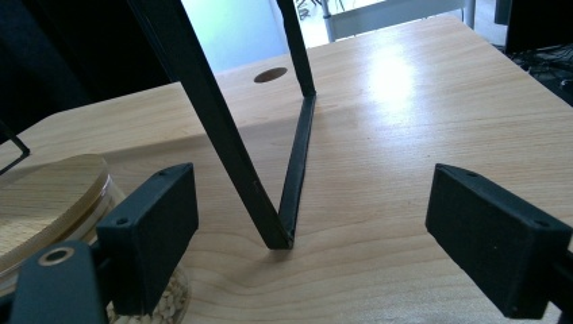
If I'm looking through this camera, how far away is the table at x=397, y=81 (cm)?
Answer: I'd estimate 28.8 cm.
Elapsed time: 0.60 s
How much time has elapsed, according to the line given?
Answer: 0.60 s
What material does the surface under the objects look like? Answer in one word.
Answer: Wood
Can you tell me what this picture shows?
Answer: Two black gripper fingers reach over a light wood-grain desk where a thin black frame stands near a clear container with a wooden top, with a round hole in the desk further back.
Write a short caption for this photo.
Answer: A gripper's view of a wooden tabletop with a dark frame and a jar.
